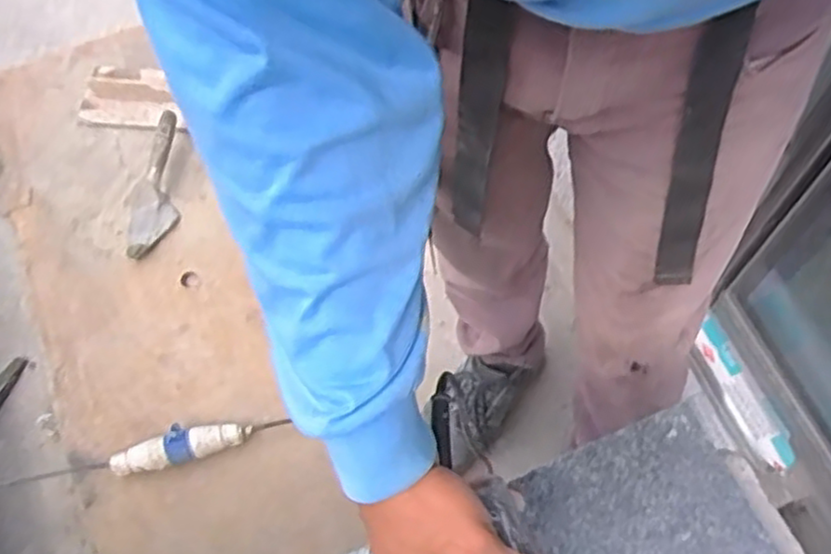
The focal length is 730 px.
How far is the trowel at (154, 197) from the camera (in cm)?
128.2
